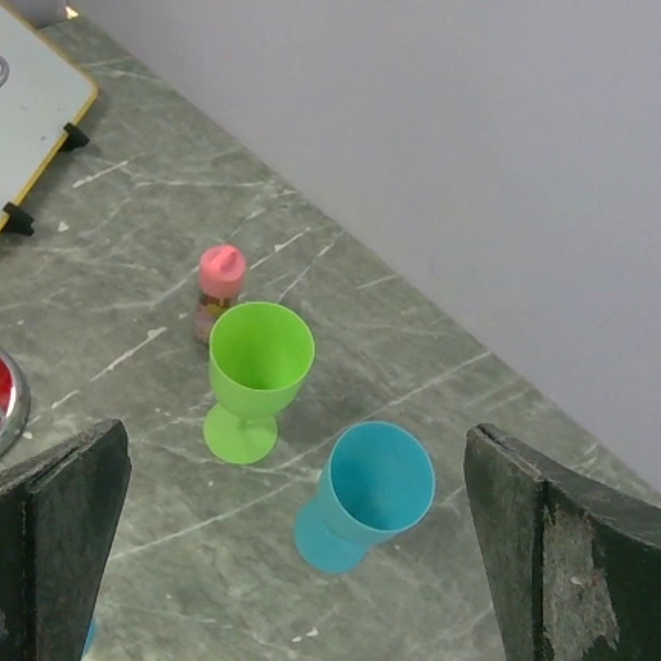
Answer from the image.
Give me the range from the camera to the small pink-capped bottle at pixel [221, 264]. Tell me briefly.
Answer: About 55.0 cm from the camera.
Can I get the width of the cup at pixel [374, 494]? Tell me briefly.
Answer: 7.9 cm
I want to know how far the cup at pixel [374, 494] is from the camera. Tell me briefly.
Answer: Around 51.3 cm.
